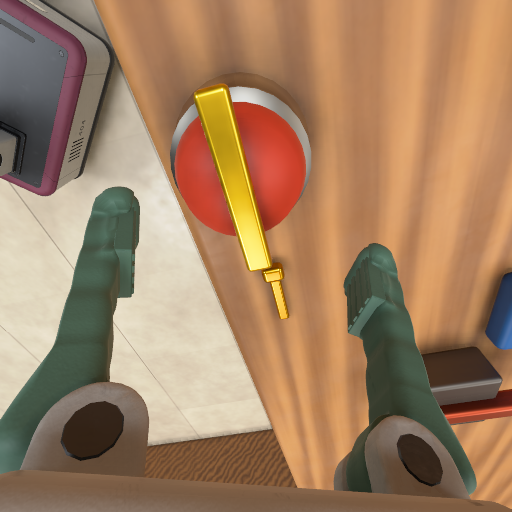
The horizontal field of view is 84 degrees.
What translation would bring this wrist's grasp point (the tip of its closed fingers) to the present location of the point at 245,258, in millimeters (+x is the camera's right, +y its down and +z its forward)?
(-4, 8, 33)

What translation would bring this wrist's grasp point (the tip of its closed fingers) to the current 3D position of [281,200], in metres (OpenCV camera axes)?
(0.016, -0.025, 0.026)

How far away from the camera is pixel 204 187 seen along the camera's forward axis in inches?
6.04

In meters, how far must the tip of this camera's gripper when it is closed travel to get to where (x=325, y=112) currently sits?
0.14

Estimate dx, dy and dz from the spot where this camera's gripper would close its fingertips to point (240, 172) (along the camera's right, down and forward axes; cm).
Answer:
(-0.6, -3.4, 0.4)

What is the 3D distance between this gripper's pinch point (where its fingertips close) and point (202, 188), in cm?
4.4

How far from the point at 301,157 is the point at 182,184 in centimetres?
6.9

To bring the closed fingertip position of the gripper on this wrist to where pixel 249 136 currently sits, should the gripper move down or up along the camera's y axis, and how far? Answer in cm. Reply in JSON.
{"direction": "up", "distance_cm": 5.4}

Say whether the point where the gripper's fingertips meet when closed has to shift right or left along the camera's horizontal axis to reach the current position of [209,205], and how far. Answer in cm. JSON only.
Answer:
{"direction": "left", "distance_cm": 2.4}

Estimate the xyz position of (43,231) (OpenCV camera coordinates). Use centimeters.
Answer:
(-84.5, -9.7, 113.5)

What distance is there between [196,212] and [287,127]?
0.07 m

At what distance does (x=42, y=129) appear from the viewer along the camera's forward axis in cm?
70.6

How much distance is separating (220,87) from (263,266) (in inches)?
3.74

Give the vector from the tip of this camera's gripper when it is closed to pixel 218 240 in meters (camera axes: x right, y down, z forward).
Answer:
(-0.034, -0.008, 0.134)

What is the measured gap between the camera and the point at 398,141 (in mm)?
223

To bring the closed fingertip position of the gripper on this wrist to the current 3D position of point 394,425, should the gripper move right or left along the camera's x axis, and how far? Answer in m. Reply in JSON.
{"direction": "right", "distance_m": 0.033}

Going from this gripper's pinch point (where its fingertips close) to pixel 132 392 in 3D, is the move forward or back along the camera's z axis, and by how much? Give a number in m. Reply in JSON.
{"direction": "back", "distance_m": 0.080}

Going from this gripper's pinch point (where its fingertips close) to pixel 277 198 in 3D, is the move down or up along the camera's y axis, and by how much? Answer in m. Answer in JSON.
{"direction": "up", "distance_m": 0.026}

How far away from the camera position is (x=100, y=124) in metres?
0.92

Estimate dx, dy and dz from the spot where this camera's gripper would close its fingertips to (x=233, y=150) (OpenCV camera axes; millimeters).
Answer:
(-9, -43, -2)
